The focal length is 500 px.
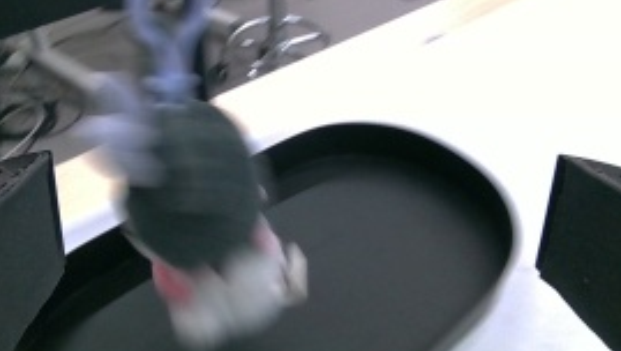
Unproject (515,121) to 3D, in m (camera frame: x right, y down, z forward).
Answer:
(0.159, -0.043, 0.413)

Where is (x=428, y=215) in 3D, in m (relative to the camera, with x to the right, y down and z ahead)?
(0.073, 0.025, 0.333)

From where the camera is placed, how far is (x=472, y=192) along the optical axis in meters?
0.332

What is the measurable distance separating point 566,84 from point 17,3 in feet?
1.445

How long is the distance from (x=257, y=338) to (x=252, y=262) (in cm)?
8.8

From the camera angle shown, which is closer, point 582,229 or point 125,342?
point 582,229

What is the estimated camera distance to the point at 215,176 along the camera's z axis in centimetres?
16.6

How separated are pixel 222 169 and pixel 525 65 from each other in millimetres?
394

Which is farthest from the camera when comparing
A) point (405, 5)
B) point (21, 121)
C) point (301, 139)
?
point (405, 5)

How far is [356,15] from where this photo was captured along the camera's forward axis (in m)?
2.039

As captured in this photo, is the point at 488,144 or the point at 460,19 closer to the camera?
the point at 488,144

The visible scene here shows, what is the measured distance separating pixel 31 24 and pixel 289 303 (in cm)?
19.1

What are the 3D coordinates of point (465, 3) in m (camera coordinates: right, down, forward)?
(0.185, -0.209, 0.621)

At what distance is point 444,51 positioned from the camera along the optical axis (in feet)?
1.619

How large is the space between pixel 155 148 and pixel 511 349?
0.210 meters

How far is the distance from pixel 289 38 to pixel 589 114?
1.391 m

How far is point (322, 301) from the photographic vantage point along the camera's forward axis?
283 millimetres

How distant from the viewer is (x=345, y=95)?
1.422 feet

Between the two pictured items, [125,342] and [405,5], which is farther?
[405,5]

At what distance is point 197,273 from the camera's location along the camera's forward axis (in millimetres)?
182

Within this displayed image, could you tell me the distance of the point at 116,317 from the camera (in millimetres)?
265

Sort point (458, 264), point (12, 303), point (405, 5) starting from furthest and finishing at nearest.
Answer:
1. point (405, 5)
2. point (458, 264)
3. point (12, 303)

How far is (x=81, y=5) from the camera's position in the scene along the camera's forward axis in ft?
0.531
